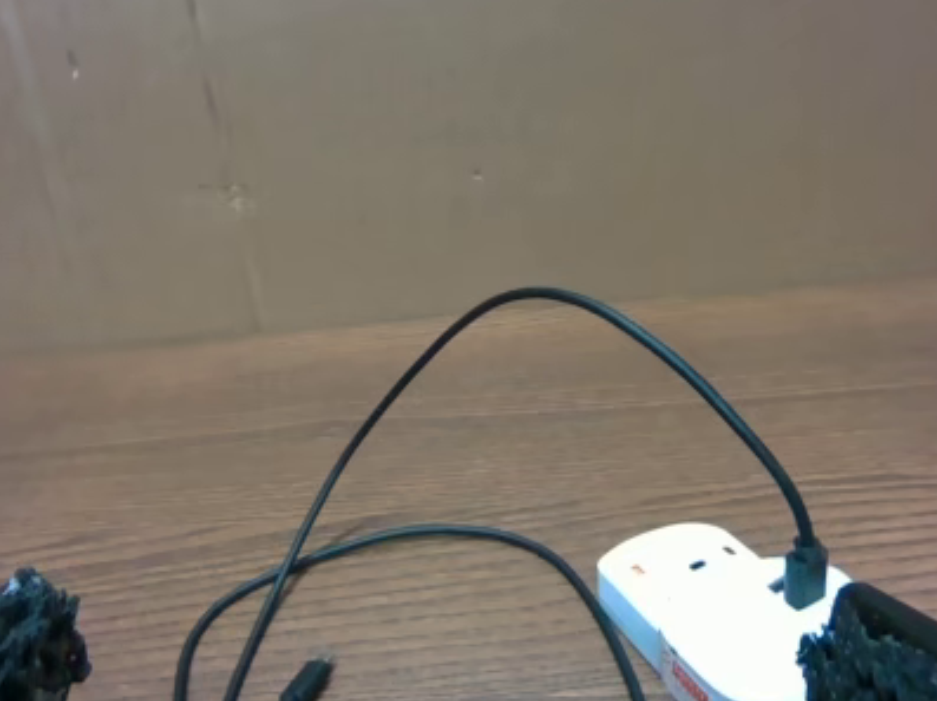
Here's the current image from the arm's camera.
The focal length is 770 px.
I need to move sideways to line up with the white adapter, and the move is 8.7 centimetres right.
From the lens, the white adapter is about 28.6 centimetres away.
